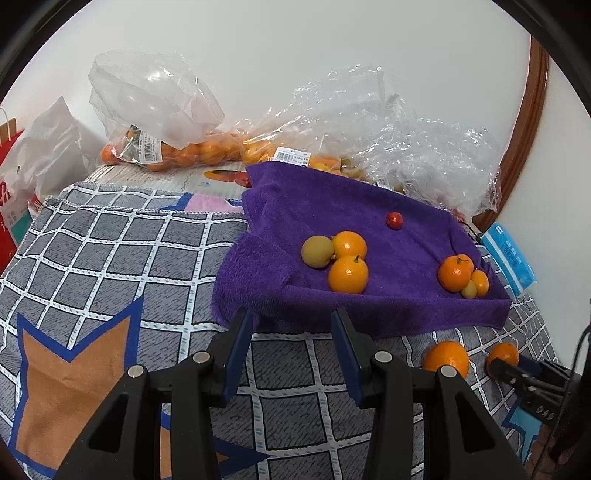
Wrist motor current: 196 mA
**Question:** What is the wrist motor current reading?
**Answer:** 196 mA

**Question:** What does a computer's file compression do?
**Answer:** It encodes data so that a file takes up less storage space.

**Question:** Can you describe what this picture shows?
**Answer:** Black gripper fingers reach toward a purple towel holding oranges and other small fruit on a checked cover, with clear plastic bags of orange fruit behind it.

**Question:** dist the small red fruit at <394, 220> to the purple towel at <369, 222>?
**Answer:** 36 millimeters

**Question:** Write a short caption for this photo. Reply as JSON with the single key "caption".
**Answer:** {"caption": "Robot gripper facing a bed with fruit on a towel and plastic bags behind it"}

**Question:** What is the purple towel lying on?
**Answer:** The purple towel is lying on a grey, white-checked cover with star shapes on it.

